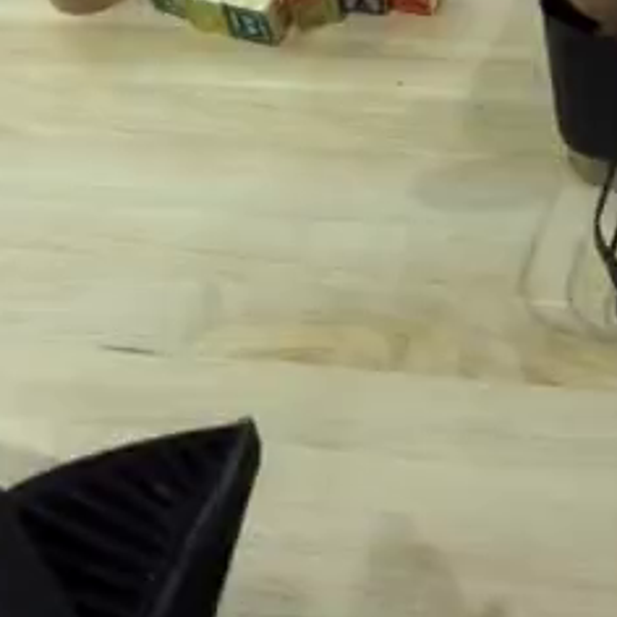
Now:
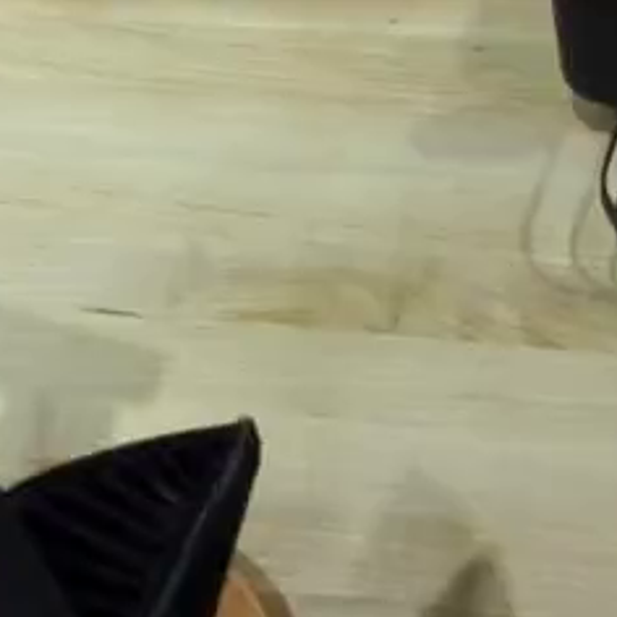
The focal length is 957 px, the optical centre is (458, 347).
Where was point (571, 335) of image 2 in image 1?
[567, 374]
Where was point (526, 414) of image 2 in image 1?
[525, 448]
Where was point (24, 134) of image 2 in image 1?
[52, 185]
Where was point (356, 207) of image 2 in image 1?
[365, 254]
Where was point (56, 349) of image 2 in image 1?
[77, 384]
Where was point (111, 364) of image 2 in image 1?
[129, 399]
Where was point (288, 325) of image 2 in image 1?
[299, 363]
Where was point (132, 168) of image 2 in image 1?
[153, 217]
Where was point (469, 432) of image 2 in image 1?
[470, 465]
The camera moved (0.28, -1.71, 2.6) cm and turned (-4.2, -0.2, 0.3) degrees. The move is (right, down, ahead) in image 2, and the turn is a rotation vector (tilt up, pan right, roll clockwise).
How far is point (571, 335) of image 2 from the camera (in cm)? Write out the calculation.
In image 1: (567, 374)
Lens distortion: small
With the camera's turn undone = (567, 374) rotated by (4.2, 0.2, -0.3) degrees = (570, 303)
Disparity in y = 303 - 335 = -32 px
Pixels from centre = 303 - 347 = -44 px
Depth = (focal length · move down - pixels from centre · move ahead) / disparity = (957 · (-1.71) - (-44) · 2.6) / (-32) = (-1636.47 - (-114.4)) / (-32) = -1522.07 / (-32) = 47.6 cm
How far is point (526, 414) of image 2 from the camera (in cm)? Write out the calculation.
In image 1: (525, 448)
Lens distortion: small
With the camera's turn undone = (525, 448) rotated by (4.2, 0.2, -0.3) degrees = (528, 377)
Disparity in y = 377 - 414 = -37 px
Pixels from centre = 377 - 347 = 30 px
Depth = (focal length · move down - pixels from centre · move ahead) / disparity = (957 · (-1.71) - 30 · 2.6) / (-37) = (-1636.47 - 78) / (-37) = -1714.47 / (-37) = 46.3 cm
